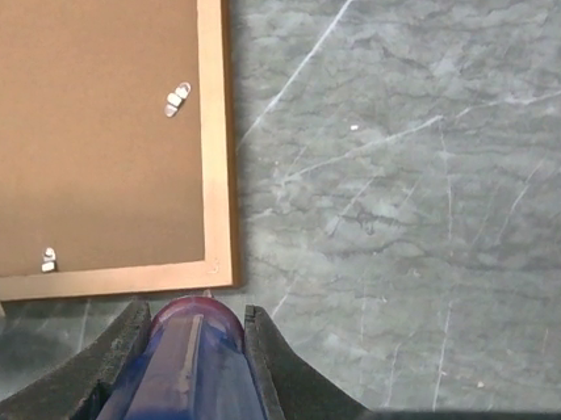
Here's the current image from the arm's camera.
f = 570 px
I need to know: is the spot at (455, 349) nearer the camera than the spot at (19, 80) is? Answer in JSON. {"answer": true}
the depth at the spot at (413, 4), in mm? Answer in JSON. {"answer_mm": 343}
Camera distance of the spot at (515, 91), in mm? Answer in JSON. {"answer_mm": 322}
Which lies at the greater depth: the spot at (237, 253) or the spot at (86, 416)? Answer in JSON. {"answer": "spot at (237, 253)"}
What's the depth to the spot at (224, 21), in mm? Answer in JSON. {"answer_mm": 349}
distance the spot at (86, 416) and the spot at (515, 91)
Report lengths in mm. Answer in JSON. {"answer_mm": 305}
